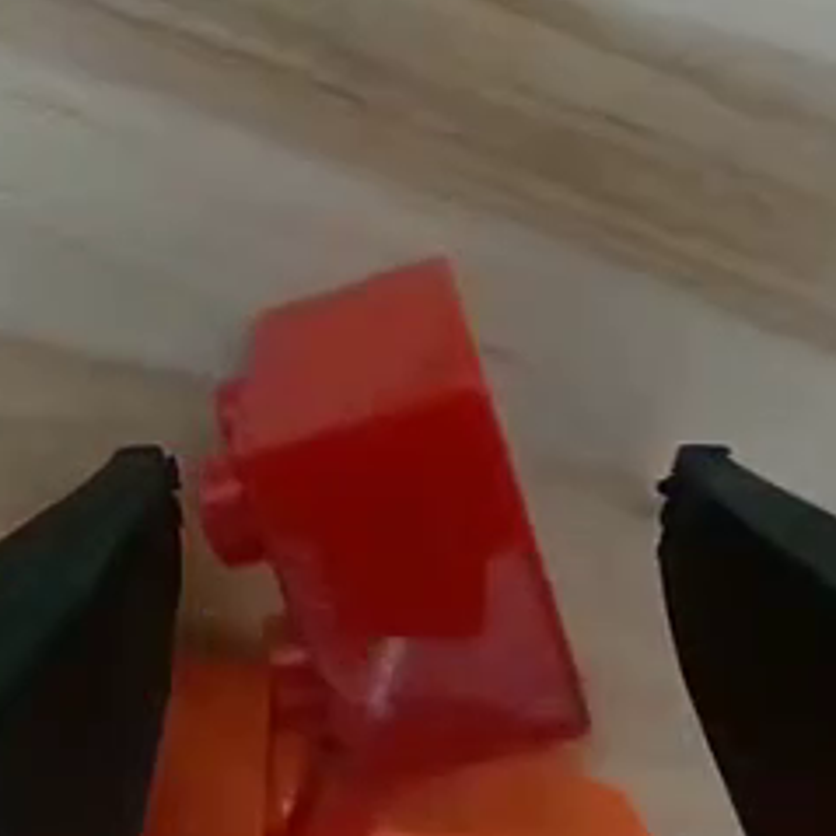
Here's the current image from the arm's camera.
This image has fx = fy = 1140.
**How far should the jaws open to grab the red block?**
roughly 2.1 centimeters

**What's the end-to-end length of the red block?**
Roughly 4.4 centimeters at its longest.

